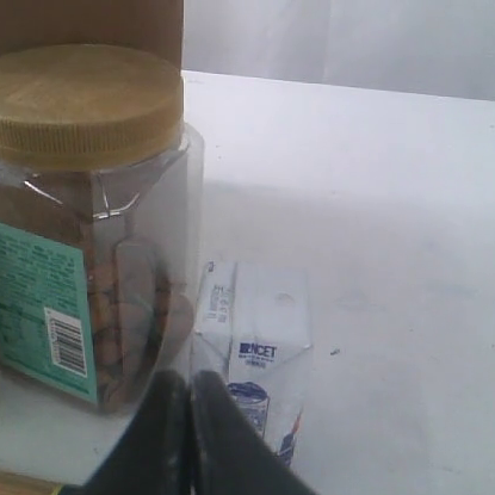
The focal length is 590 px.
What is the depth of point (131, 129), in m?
0.228
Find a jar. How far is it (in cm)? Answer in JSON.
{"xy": [75, 173], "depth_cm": 24.0}
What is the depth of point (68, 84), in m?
0.252
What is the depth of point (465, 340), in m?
0.362
